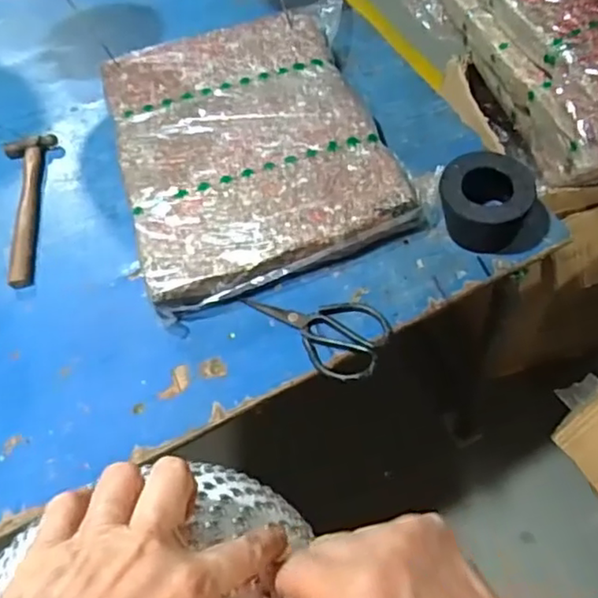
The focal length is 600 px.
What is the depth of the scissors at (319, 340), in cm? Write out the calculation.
Opposite edges: (250, 307), (378, 312)
Real size across the line of sight ≈ 15.2 cm
Apparent size = √((378 − 250)² + (312 − 307)²) = 128 px
Depth = focal length × real size / apparent size = 600 × 15.2 / 128 = 71.2 cm
